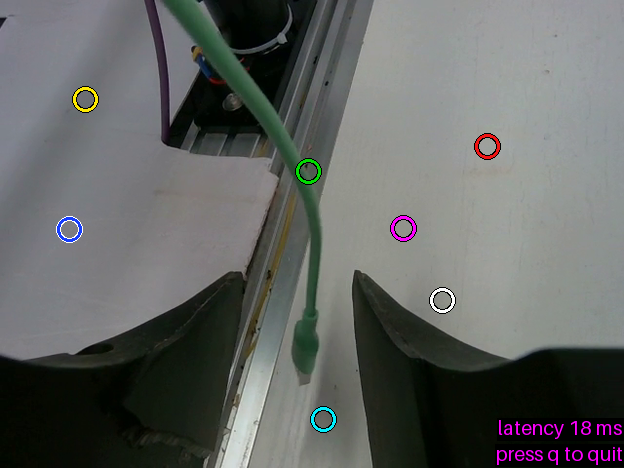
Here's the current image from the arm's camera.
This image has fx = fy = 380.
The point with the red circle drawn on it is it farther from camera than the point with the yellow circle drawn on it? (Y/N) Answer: N
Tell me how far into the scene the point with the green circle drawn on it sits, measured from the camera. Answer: 27.6 centimeters
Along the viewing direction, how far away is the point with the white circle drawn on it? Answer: 20.7 centimeters
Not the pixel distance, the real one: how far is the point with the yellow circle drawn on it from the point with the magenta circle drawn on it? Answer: 36.4 centimeters
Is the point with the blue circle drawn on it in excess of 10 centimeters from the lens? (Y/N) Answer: Y
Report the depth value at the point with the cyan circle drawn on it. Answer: 19.7 centimeters
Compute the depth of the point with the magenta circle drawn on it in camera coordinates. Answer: 23.2 centimeters
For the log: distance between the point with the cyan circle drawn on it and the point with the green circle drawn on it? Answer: 16.3 centimeters
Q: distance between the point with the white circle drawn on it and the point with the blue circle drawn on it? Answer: 29.4 centimeters
